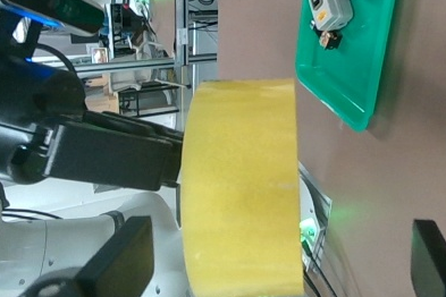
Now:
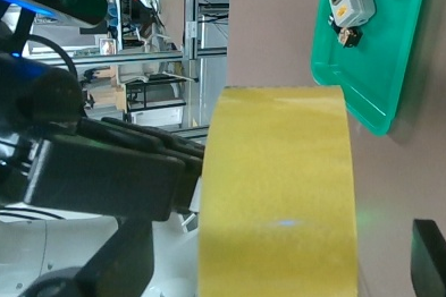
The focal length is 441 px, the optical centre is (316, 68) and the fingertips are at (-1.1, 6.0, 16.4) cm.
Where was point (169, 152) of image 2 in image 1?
[160, 137]
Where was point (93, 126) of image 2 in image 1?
[96, 117]
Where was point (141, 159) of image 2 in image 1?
[137, 140]
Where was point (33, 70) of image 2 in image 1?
[44, 72]
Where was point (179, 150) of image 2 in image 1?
[168, 136]
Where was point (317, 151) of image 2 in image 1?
[281, 131]
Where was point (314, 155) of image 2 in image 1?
[279, 135]
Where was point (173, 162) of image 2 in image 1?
[162, 143]
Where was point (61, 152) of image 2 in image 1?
[73, 134]
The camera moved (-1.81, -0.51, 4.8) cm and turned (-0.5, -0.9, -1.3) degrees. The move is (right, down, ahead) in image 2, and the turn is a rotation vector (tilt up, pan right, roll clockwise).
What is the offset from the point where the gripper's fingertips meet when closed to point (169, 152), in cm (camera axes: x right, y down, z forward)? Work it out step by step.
Match in image 1: (160, 137)
Lens distortion: small
Corrected for the turn = (160, 137) rotated by (0.5, 0.9, 1.3) degrees = (166, 129)
Parallax in y = 129 - 152 = -23 px
Pixels from centre = 129 - 68 = 61 px
Depth = (focal length · move down - pixels from centre · move ahead) / parallax = (441 · (-0.51) - 61 · 4.8) / (-23) = (-224.91 - 292.8) / (-23) = -517.71 / (-23) = 22.5 cm
Right of the camera = (x - centre x) · depth / focal length = (169 - 316) · 22.5 / 441 = -7.5 cm
Down from the camera = (y - centre y) · depth / focal length = (152 - 68) · 22.5 / 441 = 4.3 cm
From the fingertips = (right, down, depth) - fingertips = (-7.5, 4.3, 22.5) - (-1.1, 6.0, 16.4) = (-6.4, -1.7, 6.1) cm
Is that point where the fingertips would close? no
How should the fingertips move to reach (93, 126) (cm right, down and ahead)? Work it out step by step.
Match in image 1: (96, 117)
Lens distortion: small
Corrected for the turn = (96, 117) rotated by (0.5, 0.9, 1.3) degrees = (104, 108)
Parallax in y = 108 - 126 = -18 px
Pixels from centre = 108 - 68 = 40 px
Depth = (focal length · move down - pixels from centre · move ahead) / parallax = (441 · (-0.51) - 40 · 4.8) / (-18) = (-224.91 - 192) / (-18) = -416.91 / (-18) = 23.2 cm
Right of the camera = (x - centre x) · depth / focal length = (93 - 316) · 23.2 / 441 = -11.7 cm
Down from the camera = (y - centre y) · depth / focal length = (126 - 68) · 23.2 / 441 = 3.1 cm
From the fingertips = (right, down, depth) - fingertips = (-11.7, 3.1, 23.2) - (-1.1, 6.0, 16.4) = (-10.6, -2.9, 6.8) cm
Is that point where the fingertips would close? no
